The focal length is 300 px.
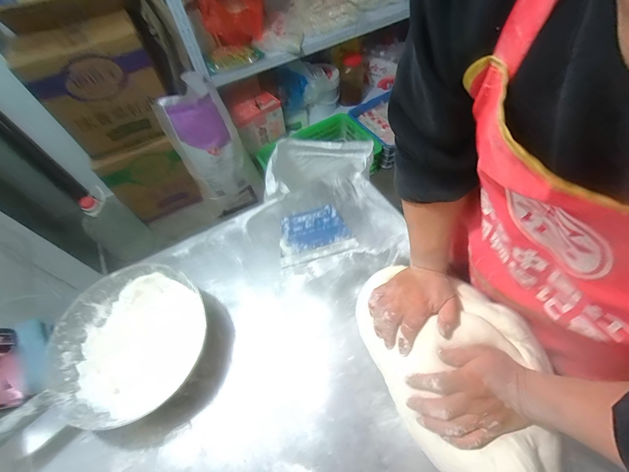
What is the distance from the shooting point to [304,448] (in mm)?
459

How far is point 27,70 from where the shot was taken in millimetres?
1017

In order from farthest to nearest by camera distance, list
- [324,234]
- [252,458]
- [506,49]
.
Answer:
[324,234] > [252,458] > [506,49]

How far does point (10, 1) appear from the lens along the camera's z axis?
95.5cm

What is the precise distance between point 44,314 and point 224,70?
1149mm

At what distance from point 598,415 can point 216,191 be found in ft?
4.733

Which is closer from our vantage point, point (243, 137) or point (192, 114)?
point (192, 114)

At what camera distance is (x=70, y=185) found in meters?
1.432

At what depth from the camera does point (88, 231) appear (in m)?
1.283

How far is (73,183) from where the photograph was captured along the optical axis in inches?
56.02

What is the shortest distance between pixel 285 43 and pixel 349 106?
0.564m

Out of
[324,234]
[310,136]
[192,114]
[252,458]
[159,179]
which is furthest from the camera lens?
[310,136]

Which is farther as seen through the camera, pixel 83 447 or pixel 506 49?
pixel 83 447

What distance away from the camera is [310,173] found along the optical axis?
103.1 cm

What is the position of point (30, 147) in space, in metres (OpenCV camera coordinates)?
(-1.219, -0.381, 1.297)

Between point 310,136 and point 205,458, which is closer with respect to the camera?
point 205,458

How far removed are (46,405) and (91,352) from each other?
0.334 feet

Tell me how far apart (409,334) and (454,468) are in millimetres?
185

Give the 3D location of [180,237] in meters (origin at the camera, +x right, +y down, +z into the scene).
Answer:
(-0.761, 0.006, 1.722)

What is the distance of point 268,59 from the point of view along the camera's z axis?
1395 millimetres

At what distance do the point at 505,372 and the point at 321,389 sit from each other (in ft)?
0.895

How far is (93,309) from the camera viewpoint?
0.550 m

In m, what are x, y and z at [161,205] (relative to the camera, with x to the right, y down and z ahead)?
(-0.799, -0.157, 1.576)
